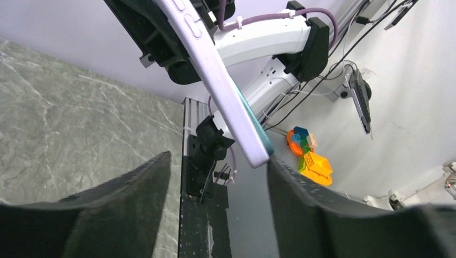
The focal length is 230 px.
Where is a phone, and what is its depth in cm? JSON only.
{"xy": [185, 21], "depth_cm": 11.2}
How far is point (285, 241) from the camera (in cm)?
9.9
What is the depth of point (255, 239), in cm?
55.1
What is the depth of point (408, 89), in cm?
114.3
